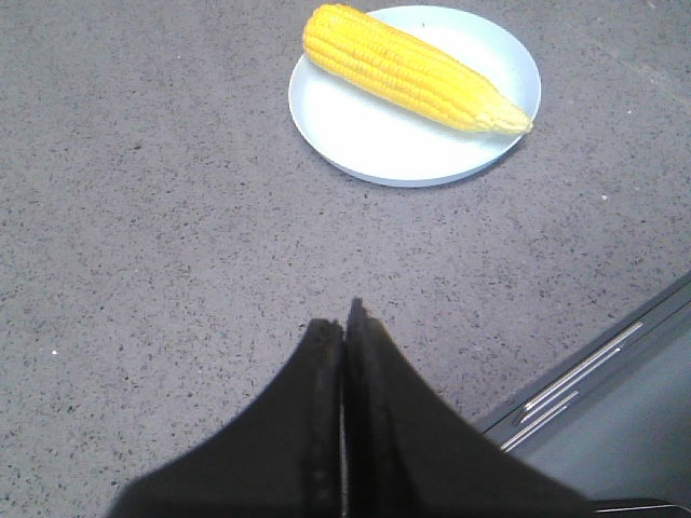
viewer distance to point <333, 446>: 7.7 cm
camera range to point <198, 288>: 33.4 cm
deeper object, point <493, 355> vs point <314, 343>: point <493, 355>
